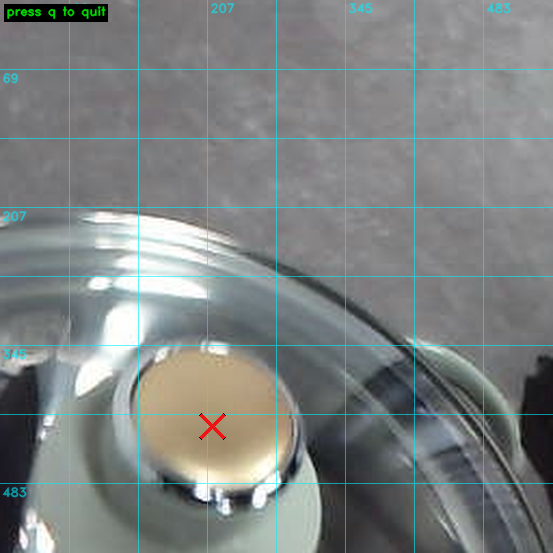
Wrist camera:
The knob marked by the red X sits 8.8 in from the camera.
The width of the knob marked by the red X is 1.6 in.
